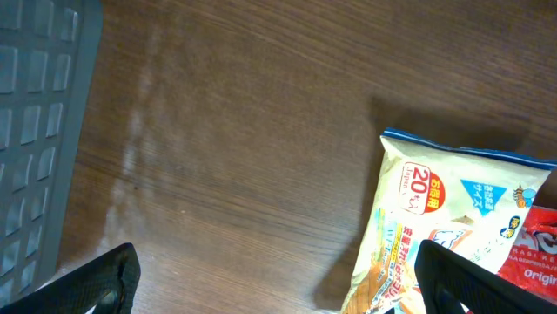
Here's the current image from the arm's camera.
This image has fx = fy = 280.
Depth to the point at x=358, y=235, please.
Depth: 0.274 m.

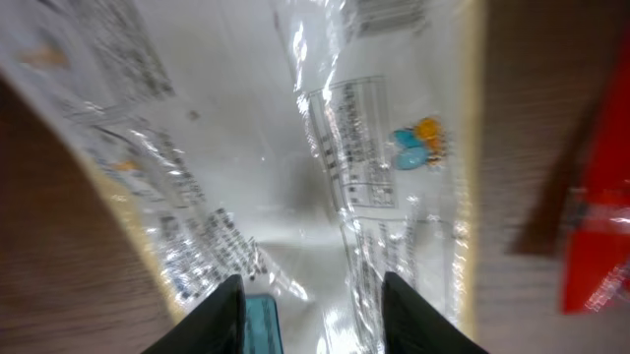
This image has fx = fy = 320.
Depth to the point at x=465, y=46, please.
Depth: 0.110 m.

